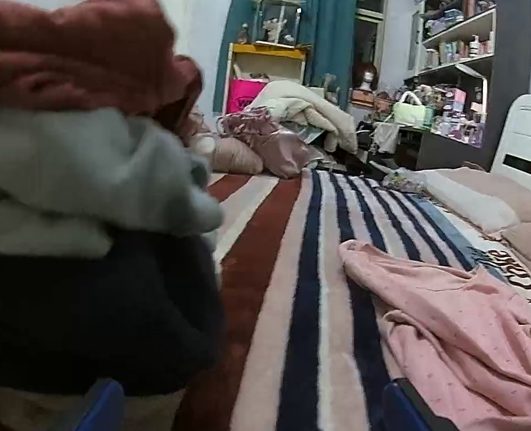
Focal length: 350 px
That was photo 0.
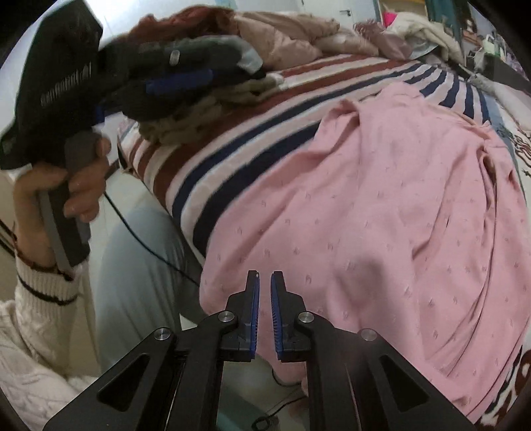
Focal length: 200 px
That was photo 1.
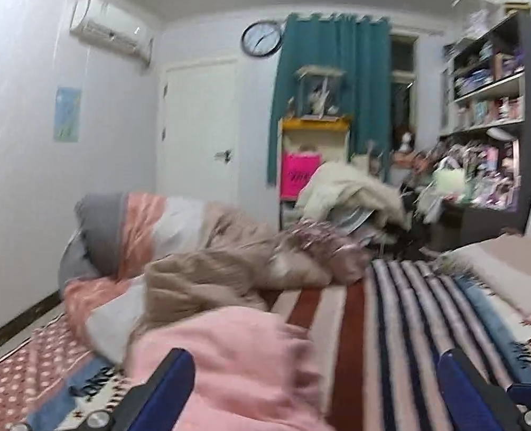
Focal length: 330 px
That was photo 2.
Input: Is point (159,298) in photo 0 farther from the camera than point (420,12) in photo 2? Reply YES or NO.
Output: NO.
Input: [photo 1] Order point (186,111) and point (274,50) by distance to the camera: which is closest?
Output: Point (186,111).
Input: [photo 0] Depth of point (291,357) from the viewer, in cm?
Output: About 29.2 centimeters.
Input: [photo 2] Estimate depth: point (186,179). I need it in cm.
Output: About 335.6 centimeters.
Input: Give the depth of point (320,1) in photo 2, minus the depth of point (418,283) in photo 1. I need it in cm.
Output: 253.4 centimeters.
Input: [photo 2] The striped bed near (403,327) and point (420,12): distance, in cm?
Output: About 309.6 centimeters.
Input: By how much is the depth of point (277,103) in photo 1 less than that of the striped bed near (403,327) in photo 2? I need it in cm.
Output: 50.6 centimeters.
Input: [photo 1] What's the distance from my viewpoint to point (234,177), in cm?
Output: About 22.9 centimeters.
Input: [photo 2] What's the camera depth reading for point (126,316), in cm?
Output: About 75.2 centimeters.
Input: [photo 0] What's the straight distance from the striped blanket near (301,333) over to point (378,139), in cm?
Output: About 194.2 centimeters.
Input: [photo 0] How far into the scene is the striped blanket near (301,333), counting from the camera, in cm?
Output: About 33.2 centimeters.
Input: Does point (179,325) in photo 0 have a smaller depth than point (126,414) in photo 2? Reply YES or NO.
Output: NO.
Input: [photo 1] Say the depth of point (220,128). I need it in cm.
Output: About 32.2 centimeters.
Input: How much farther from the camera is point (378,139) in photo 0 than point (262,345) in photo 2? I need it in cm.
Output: 179.1 centimeters.
